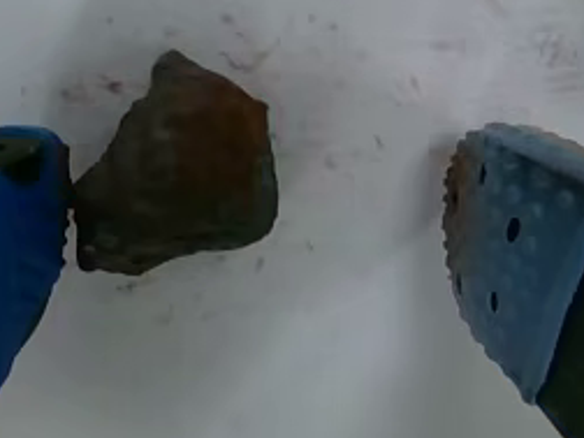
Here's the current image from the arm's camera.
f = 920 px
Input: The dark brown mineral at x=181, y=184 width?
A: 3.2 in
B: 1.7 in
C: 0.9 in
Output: C
